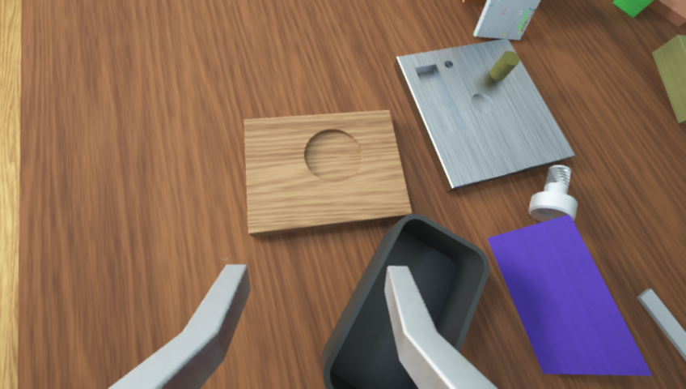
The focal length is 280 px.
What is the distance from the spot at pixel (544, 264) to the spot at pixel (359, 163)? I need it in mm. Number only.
154
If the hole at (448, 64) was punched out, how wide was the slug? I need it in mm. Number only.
9
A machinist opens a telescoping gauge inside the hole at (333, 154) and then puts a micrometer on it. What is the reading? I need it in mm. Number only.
47
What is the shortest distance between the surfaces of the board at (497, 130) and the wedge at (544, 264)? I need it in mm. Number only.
45
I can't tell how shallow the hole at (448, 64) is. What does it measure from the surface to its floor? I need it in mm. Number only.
6
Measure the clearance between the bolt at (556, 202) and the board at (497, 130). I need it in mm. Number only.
5
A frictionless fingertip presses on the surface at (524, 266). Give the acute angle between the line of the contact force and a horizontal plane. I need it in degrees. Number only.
38
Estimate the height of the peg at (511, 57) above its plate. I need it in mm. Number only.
20
